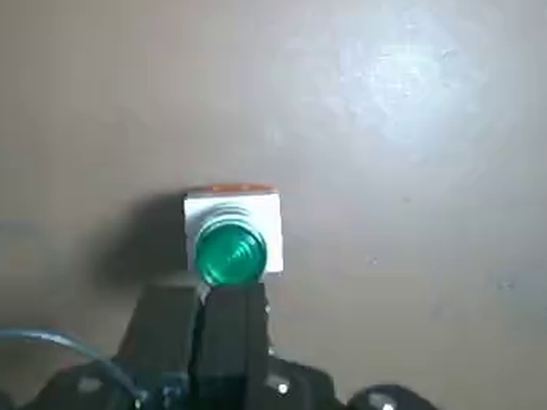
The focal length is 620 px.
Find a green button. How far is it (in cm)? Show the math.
Position in the image: (231, 250)
Opposite edges: (194, 253), (266, 253)
Apparent size = 266 - 194 = 72 px
Actual size ≈ 2.4 cm
Depth = focal length · actual size / apparent size = 620 · 2.4 / 72 = 20.7 cm
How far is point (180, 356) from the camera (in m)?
0.11
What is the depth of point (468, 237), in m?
0.28
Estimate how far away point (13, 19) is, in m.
0.28
